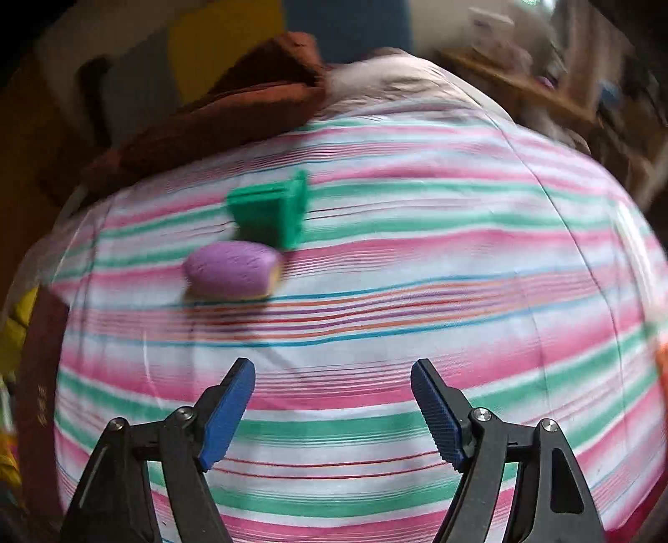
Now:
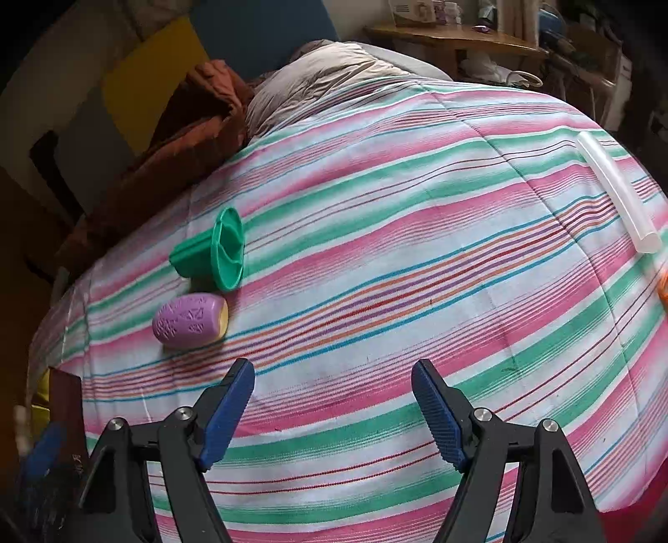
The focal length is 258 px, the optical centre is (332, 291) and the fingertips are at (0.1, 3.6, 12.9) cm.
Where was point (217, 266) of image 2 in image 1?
[284, 220]
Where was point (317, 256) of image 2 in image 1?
[388, 242]
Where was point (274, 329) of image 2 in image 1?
[332, 301]
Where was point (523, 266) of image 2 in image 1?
[560, 302]
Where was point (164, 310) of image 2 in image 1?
[208, 250]
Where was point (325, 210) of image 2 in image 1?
[397, 202]
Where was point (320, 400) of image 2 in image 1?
[369, 384]
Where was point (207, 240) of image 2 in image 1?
[277, 191]
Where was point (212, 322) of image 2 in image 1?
[264, 276]
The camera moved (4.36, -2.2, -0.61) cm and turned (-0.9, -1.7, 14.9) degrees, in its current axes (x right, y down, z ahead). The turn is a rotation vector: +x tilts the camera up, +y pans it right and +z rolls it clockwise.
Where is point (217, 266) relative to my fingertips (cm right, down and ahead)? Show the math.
Same point in image 1: (284, 220)
Lens distortion: too large to triangulate
Estimated depth ≈ 16.5 cm
Right of the camera ≈ -8.0 cm
Down from the camera ≈ -1.8 cm
From the fingertips = (right, down, depth) - fingertips = (-8.0, -1.8, 16.5) - (0.1, 3.6, 12.9) = (-8.1, -5.4, 3.6) cm
Is that point where the fingertips would close? no
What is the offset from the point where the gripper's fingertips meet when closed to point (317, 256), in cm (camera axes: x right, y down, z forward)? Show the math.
Same point in image 1: (388, 242)
Lens distortion: small
Without the rotation = (388, 242) rotated by (0.9, 1.7, -14.9) degrees = (381, 224)
Shift in x = 381 - 317 = 64 px
Pixels from centre = 381 - 332 = 49 px
Depth = (focal length · move right - pixels from centre · move ahead) / shift = (258 · 4.36 - 49 · (-0.61)) / 64 = (1124.88 - (-29.89)) / 64 = 1154.77 / 64 = 18.0 cm
Right of the camera = (x - centre x) · depth / focal length = (317 - 332) · 18.0 / 258 = -1.0 cm
Down from the camera = (y - centre y) · depth / focal length = (256 - 291) · 18.0 / 258 = -2.4 cm
From the fingertips = (right, down, depth) - fingertips = (-1.0, -2.4, 18.0) - (0.1, 3.6, 12.9) = (-1.1, -6.0, 5.1) cm
Is that point where the fingertips would close? no
